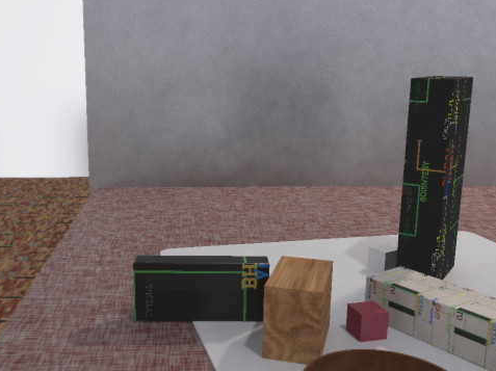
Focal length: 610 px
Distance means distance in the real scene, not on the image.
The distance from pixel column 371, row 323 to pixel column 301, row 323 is 6.6 cm.
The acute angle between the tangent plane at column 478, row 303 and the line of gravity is 90 degrees.
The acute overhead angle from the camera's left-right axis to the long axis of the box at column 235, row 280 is 4 degrees.
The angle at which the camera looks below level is 12 degrees.
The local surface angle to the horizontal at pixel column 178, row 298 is 90 degrees.
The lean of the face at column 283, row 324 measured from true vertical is 0 degrees.
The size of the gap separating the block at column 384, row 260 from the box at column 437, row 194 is 0.5 cm.
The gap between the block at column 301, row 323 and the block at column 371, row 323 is 1.2 cm.
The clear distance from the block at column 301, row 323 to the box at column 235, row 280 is 0.8 cm.
